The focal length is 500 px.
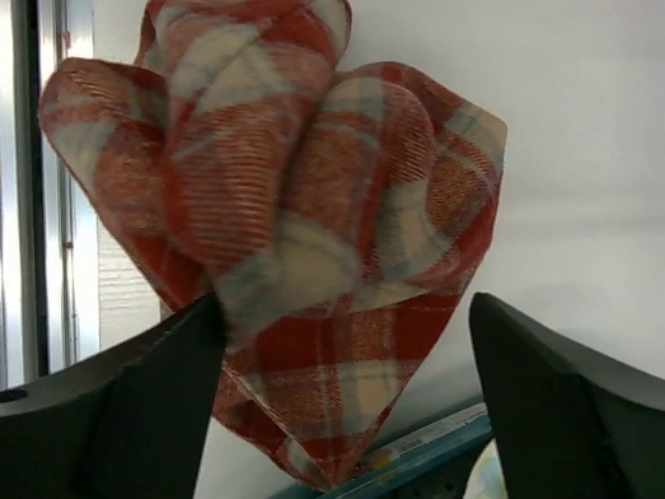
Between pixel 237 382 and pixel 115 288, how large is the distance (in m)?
0.10

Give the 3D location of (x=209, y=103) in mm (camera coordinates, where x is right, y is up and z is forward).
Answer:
(-38, 45, 153)

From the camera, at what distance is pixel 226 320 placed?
0.474ft

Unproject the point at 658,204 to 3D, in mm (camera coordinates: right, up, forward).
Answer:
(291, 40, 429)

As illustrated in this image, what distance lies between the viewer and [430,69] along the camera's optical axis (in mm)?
369

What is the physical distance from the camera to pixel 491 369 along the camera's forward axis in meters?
0.13

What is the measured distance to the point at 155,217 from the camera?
0.505 feet

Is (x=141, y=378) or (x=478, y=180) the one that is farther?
(x=478, y=180)

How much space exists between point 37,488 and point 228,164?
0.10m

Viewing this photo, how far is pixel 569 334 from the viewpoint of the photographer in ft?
1.36

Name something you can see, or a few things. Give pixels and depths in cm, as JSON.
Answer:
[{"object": "plaid skirt", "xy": [310, 222], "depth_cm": 15.4}]

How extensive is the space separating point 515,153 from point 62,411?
1.260 feet

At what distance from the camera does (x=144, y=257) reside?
0.16 m

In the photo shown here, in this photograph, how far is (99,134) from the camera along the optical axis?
15.8 cm

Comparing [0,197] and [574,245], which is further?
[574,245]

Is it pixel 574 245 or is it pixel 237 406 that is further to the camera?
pixel 574 245

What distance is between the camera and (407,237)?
0.582ft

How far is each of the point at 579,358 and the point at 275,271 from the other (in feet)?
0.28
